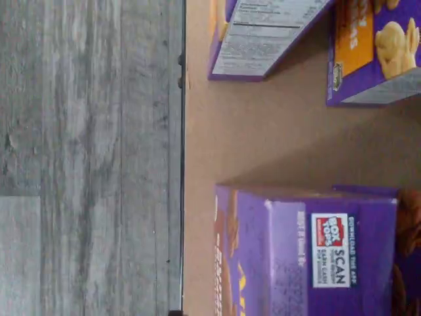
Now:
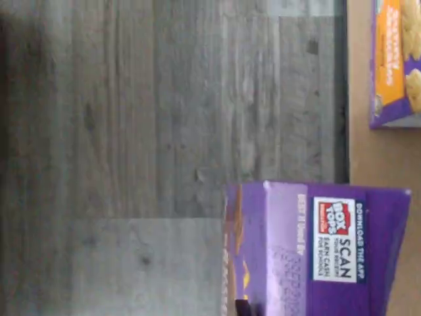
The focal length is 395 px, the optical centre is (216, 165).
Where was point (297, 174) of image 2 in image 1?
[140, 142]
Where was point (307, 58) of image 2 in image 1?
[154, 0]
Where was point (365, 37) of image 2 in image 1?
out of view
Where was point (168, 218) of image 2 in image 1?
out of view
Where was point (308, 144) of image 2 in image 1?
[154, 106]
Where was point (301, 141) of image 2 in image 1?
[145, 101]
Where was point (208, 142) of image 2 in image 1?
[24, 99]
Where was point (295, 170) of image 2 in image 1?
[137, 137]
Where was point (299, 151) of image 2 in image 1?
[143, 113]
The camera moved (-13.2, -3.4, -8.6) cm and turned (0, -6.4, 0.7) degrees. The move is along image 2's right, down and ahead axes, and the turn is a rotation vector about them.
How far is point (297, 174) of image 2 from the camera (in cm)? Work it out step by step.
In image 1: (140, 142)
Lens distortion: small
Corrected for the turn = (140, 142) rotated by (0, 6.4, -0.7) degrees = (185, 143)
Parallax in x = 185 - 297 = -112 px
Pixels from centre = 185 - 216 = -31 px
Depth = (focal length * move right - pixels from centre * move ahead) / parallax = (395 * (-13.2) - (-31) * (-8.6)) / (-112) = (-5214 - 266.6) / (-112) = -5480.6 / (-112) = 48.9 cm
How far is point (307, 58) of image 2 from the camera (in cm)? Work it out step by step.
In image 1: (154, 0)
Lens distortion: small
Corrected for the turn = (154, 0) rotated by (0, 6.4, -0.7) degrees = (197, 2)
Parallax in x = 197 - 307 = -110 px
Pixels from centre = 197 - 216 = -19 px
Depth = (focal length * move right - pixels from centre * move ahead) / parallax = (395 * (-13.2) - (-19) * (-8.6)) / (-110) = (-5214 - 163.4) / (-110) = -5377.4 / (-110) = 48.9 cm
